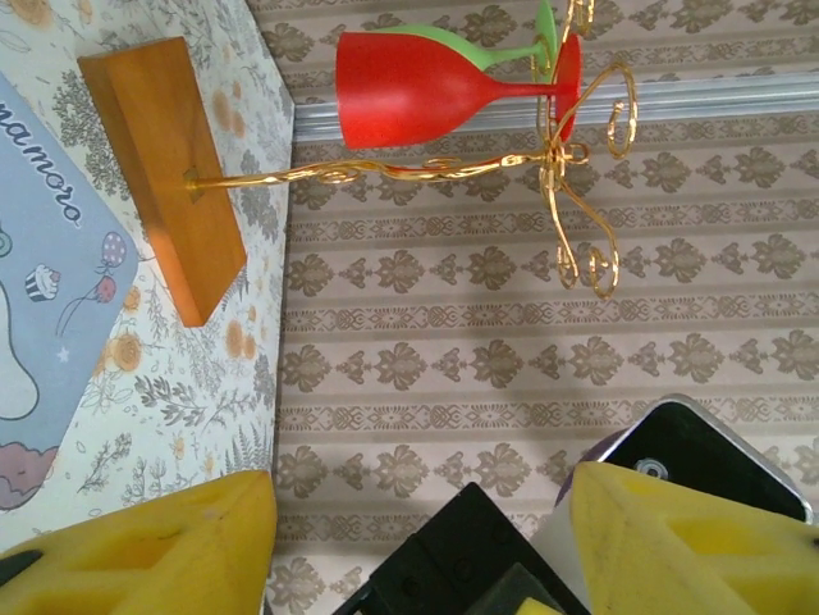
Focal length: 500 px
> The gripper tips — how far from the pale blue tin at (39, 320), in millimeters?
Around 177 mm.
